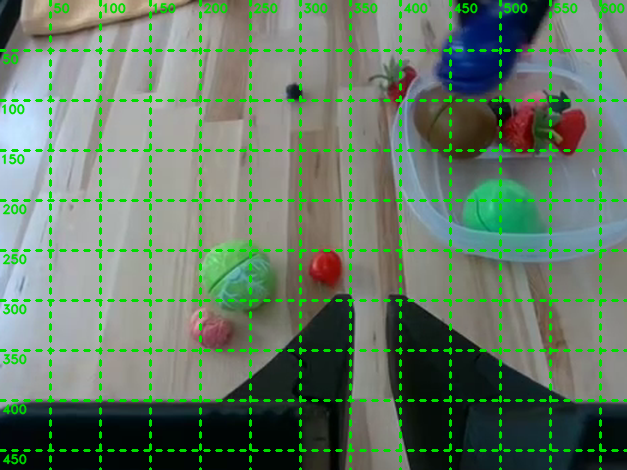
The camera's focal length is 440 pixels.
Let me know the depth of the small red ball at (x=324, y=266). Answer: roughly 12.2 in
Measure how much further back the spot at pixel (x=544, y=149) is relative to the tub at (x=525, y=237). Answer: roughly 2.4 in
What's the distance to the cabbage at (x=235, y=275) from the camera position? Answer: roughly 11.6 in
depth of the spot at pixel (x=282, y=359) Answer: roughly 2.8 in
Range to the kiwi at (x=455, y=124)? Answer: roughly 12.9 in
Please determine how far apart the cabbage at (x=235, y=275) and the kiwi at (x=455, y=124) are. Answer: roughly 7.8 in
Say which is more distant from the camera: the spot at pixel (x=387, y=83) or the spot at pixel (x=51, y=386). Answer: the spot at pixel (x=387, y=83)
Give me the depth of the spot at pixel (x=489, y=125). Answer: roughly 12.9 in
